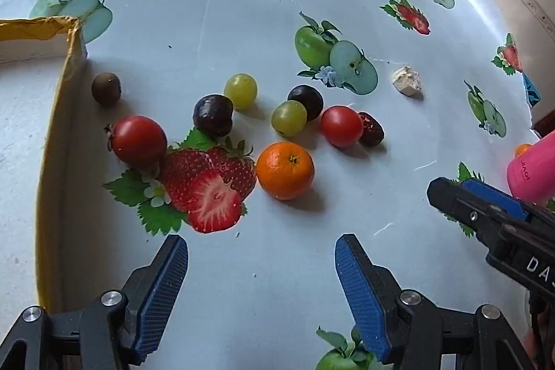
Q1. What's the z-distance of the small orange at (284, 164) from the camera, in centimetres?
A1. Around 16.8 centimetres.

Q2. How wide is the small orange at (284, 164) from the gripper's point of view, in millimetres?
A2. 35 millimetres wide.

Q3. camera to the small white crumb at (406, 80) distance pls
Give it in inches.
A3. Roughly 10.2 inches.

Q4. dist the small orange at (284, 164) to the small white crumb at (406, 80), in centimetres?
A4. Roughly 18.2 centimetres in a straight line.

